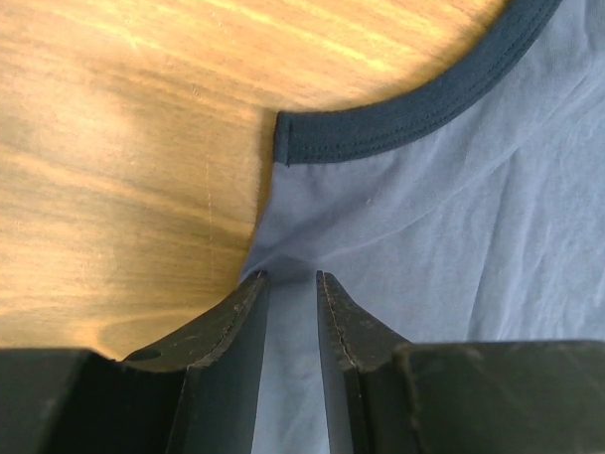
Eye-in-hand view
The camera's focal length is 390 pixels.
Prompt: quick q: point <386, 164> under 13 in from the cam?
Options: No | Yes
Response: Yes

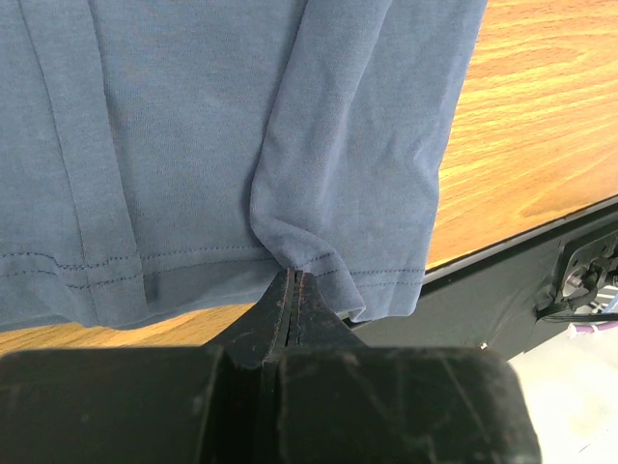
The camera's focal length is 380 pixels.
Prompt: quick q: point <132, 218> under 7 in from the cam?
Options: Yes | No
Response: Yes

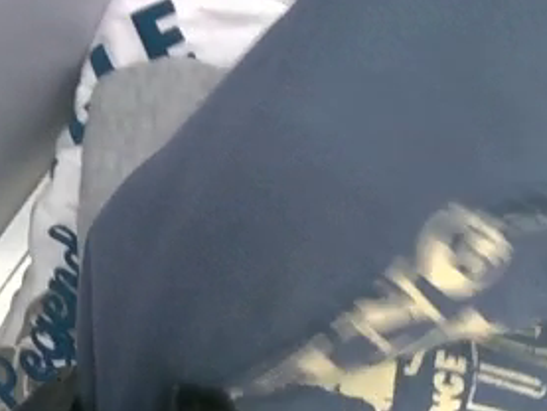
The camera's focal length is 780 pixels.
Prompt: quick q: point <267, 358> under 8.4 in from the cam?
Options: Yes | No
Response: Yes

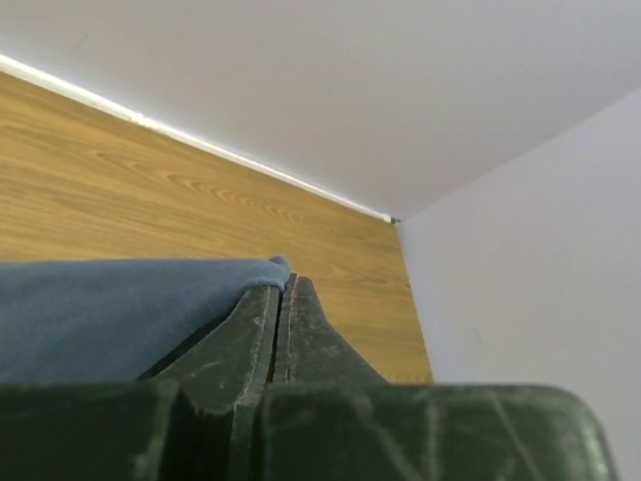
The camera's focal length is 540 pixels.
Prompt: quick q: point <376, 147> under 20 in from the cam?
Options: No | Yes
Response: No

